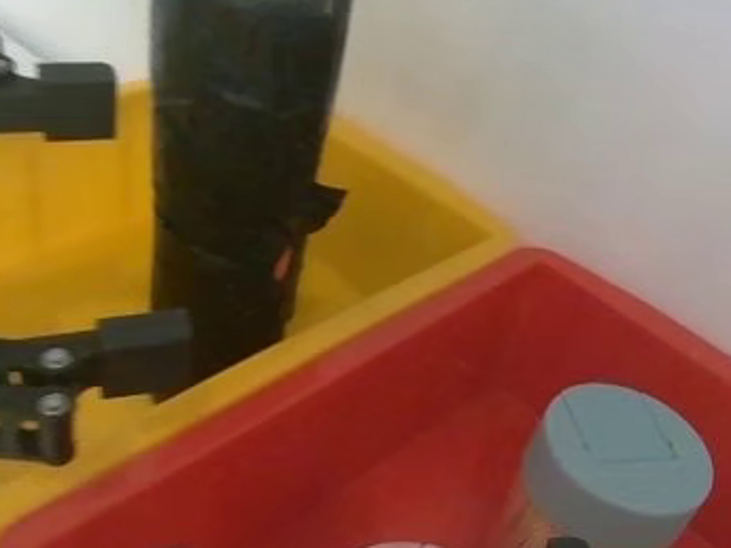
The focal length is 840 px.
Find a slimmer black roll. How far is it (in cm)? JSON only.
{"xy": [241, 26], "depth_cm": 21.6}
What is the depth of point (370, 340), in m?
0.271
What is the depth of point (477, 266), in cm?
31.3
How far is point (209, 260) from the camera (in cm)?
26.6
